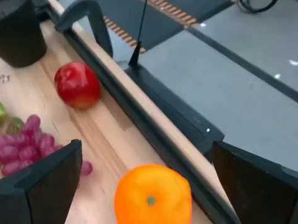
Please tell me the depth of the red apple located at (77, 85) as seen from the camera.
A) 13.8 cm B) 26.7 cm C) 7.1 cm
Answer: B
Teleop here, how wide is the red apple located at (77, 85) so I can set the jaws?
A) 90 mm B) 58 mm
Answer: B
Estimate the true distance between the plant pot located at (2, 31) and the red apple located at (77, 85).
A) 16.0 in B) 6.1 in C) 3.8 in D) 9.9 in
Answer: B
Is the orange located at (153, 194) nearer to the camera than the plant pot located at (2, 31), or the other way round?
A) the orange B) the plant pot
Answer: A
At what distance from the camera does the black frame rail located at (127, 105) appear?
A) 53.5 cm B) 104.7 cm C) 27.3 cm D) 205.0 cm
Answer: C
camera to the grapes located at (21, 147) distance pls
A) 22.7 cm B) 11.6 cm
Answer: A
